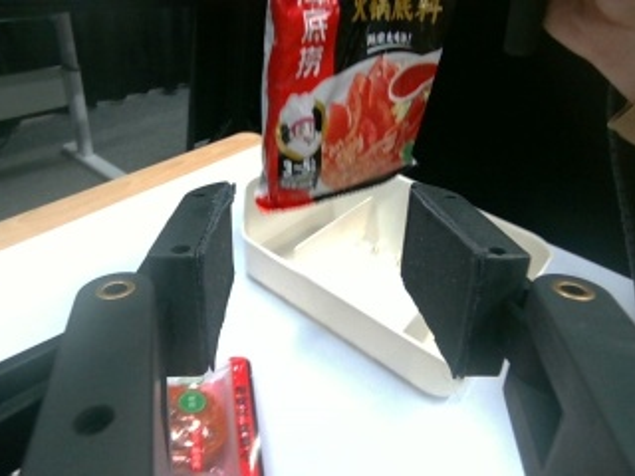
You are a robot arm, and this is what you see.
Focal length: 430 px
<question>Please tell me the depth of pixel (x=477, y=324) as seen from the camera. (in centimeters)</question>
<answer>8.5 centimeters</answer>
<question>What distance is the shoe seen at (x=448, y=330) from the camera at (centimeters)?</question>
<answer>Can't see any shoe</answer>
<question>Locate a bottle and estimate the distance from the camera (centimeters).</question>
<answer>Not in frame</answer>
